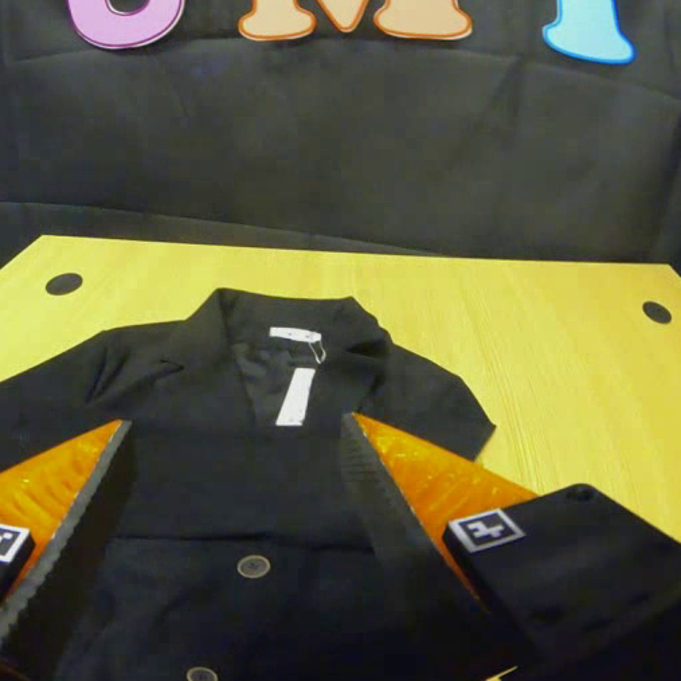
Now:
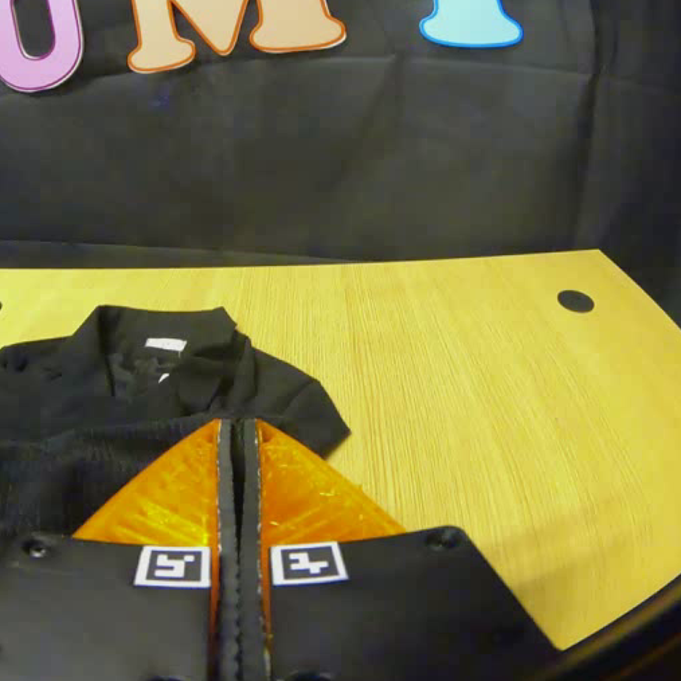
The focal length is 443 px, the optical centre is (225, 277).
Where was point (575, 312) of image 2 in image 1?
[657, 323]
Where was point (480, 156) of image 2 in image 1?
[577, 165]
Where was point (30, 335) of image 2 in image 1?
[128, 316]
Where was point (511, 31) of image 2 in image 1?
[624, 49]
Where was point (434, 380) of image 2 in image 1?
[559, 383]
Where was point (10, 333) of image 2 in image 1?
[100, 313]
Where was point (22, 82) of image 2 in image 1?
[105, 38]
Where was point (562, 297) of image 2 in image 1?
[646, 308]
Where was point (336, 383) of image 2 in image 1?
[473, 380]
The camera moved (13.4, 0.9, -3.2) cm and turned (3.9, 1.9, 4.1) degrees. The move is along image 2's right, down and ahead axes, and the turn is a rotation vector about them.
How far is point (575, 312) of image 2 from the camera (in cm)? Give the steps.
Match in image 1: (657, 323)
Lens distortion: too large to triangulate
Estimated depth: about 41.0 cm
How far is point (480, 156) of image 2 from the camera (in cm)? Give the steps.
Match in image 1: (577, 165)
Lens distortion: too large to triangulate
Estimated depth: about 58.7 cm
